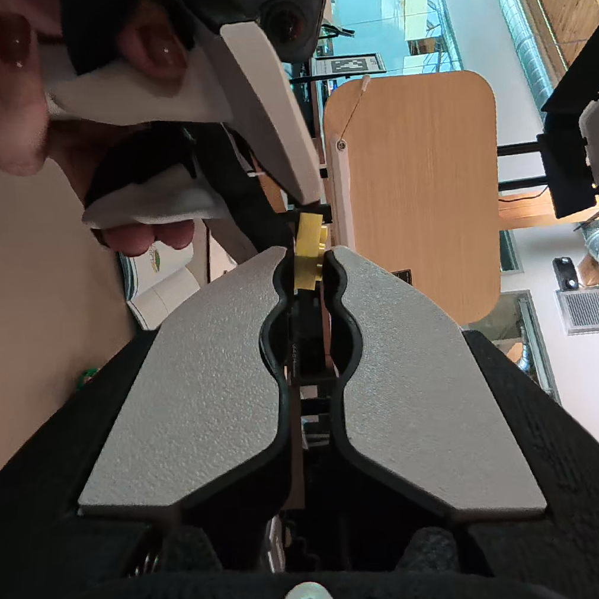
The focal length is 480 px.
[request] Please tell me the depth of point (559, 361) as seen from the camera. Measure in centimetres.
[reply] Point (559, 361) sits about 391.8 centimetres away.
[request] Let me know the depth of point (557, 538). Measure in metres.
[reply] 0.061 metres or so.
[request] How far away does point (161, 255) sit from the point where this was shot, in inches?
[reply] Roughly 15.7 inches.
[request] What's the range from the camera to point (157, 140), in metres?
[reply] The depth is 0.172 metres.
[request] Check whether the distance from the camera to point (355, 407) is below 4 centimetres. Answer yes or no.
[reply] No.
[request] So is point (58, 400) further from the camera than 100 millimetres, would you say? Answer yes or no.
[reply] Yes.
